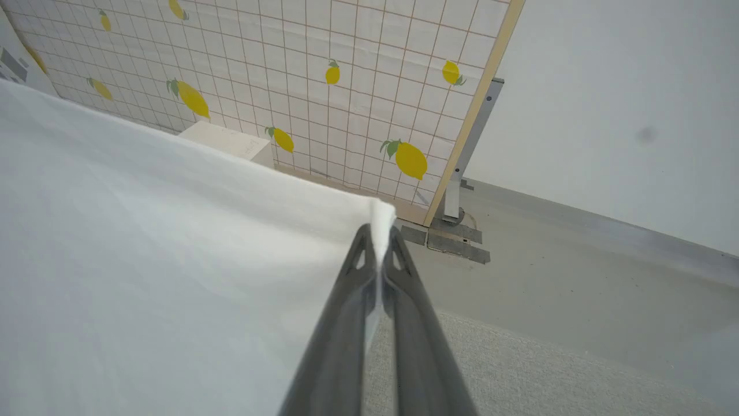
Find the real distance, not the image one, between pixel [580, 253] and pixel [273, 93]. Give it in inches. Approximately 37.0 inches.
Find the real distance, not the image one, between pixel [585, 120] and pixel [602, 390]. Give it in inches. Approximately 25.5 inches.
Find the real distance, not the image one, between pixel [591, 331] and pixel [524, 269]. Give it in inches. Approximately 7.7 inches.
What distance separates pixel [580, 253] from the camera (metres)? Its depth is about 0.815 metres.
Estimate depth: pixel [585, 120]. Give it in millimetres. Close to 664 millimetres.
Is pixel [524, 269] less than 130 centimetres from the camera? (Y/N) Y.
